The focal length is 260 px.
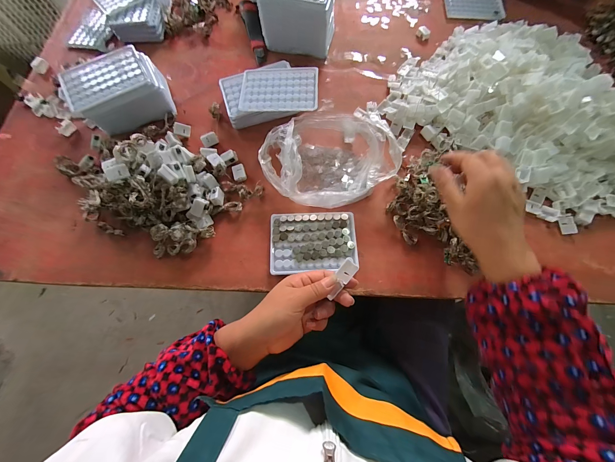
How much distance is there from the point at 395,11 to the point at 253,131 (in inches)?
17.47

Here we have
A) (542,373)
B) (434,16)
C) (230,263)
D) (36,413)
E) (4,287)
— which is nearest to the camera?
(542,373)

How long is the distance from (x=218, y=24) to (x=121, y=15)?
192 millimetres

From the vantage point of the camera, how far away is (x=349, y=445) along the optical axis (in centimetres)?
23.5

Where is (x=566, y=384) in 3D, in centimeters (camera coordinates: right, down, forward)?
(23.5, 13.8, 23.8)

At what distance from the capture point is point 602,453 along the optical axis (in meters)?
0.216

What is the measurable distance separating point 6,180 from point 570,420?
82.9 cm

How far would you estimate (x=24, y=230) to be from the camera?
1.376 ft

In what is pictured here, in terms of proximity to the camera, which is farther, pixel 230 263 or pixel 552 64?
pixel 552 64

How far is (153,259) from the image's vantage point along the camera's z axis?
1.324 ft

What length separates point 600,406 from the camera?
0.756 feet

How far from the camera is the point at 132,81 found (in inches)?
16.96

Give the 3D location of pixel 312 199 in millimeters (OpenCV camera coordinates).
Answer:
(8, -49, 407)

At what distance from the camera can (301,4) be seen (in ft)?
1.532

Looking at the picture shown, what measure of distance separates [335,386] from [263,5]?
0.616 metres

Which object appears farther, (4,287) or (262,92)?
(4,287)

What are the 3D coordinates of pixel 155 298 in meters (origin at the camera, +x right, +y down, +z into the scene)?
(-0.506, 0.223, 0.878)

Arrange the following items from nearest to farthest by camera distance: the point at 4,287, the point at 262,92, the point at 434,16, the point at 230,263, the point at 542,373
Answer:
the point at 542,373, the point at 230,263, the point at 262,92, the point at 434,16, the point at 4,287

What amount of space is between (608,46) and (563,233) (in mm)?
457

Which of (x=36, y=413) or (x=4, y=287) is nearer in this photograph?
(x=36, y=413)

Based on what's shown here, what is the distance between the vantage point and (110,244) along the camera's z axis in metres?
0.413

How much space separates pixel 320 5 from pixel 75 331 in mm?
1116

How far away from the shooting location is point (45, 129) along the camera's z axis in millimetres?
475
